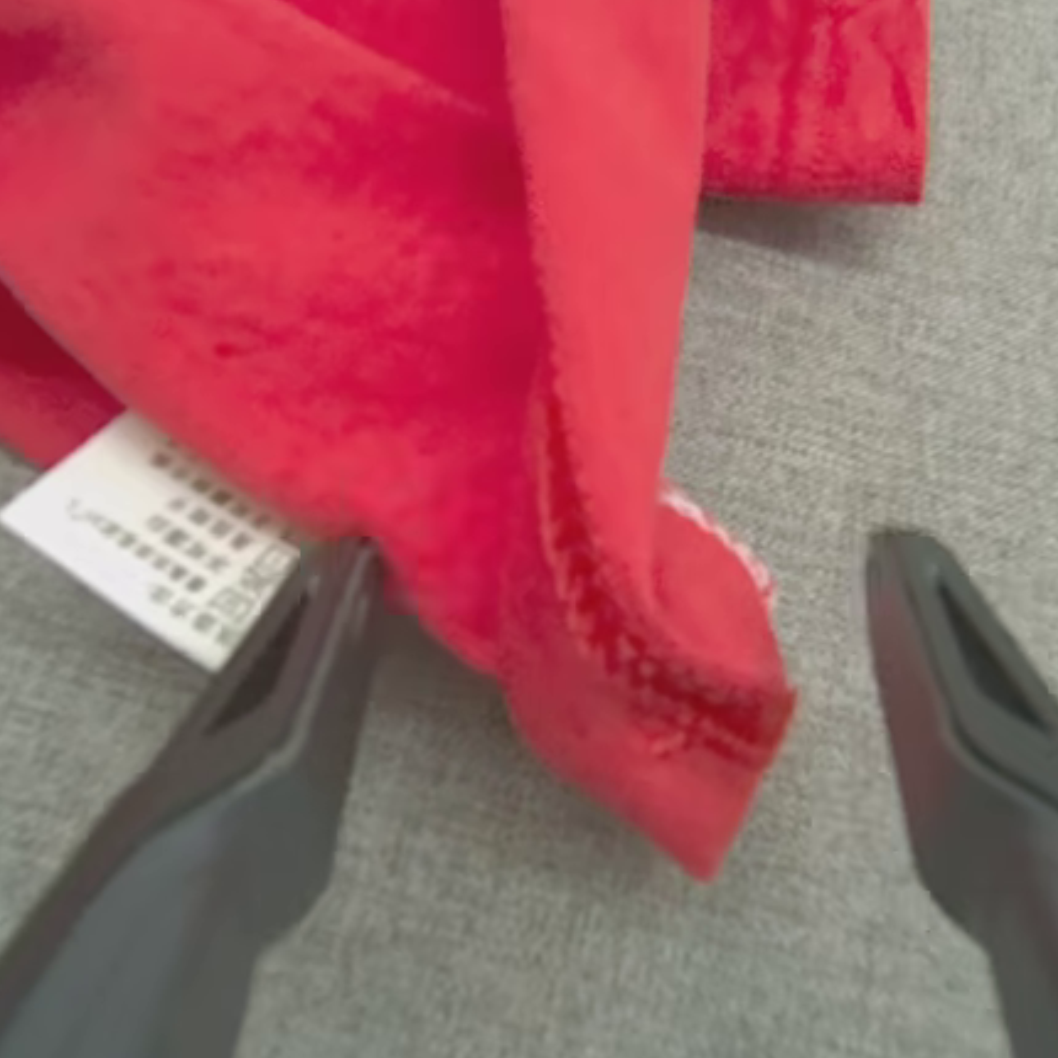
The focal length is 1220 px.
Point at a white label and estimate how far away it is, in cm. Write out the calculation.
Position in the image: (156, 540)
Opposite edges: (103, 599), (201, 464)
Size in the image = √((201 − 103)² + (599 − 464)²) = 167 px
True size ≈ 1.5 cm
Depth = focal length × true size / size in the image = 1220 × 1.5 / 167 = 11.0 cm
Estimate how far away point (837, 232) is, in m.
0.164
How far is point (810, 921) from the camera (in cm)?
11.9
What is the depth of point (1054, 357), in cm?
15.8
